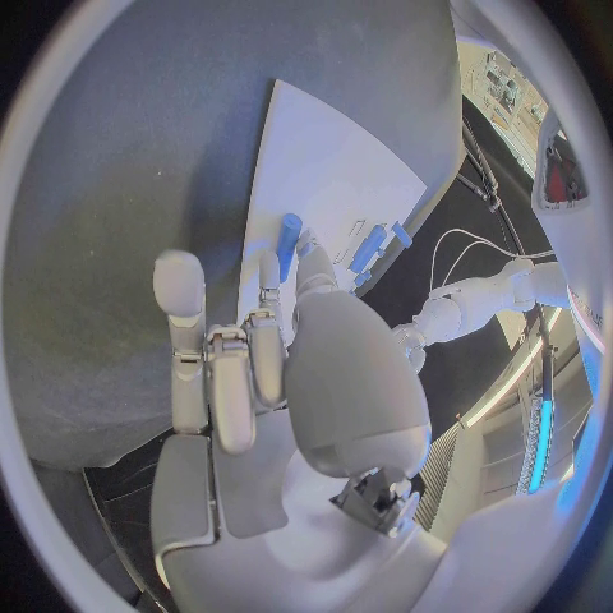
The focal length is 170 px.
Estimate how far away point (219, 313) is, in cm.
14.9
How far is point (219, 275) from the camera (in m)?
0.12
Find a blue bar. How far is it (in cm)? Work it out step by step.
Pixel: (377, 235)
Edges: (352, 271), (382, 228)
Size in the image = √((382 - 352)² + (271 - 228)²) = 52 px
Real size ≈ 6.2 cm
Distance = focal length · real size / size in the image = 170 · 6.2 / 52 = 20.3 cm
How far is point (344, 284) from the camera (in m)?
0.33
